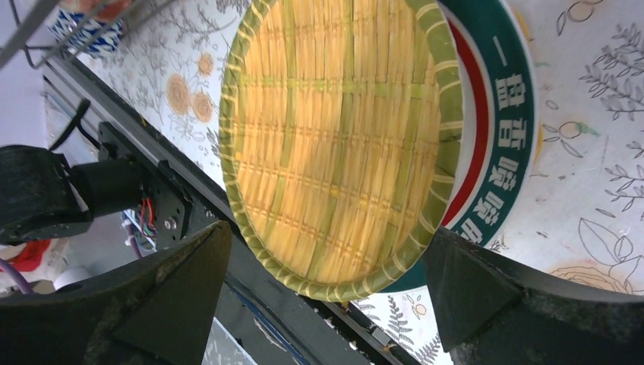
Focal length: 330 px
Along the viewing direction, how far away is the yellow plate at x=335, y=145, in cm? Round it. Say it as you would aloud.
eighteen centimetres

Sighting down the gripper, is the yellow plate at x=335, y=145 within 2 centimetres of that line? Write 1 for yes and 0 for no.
1

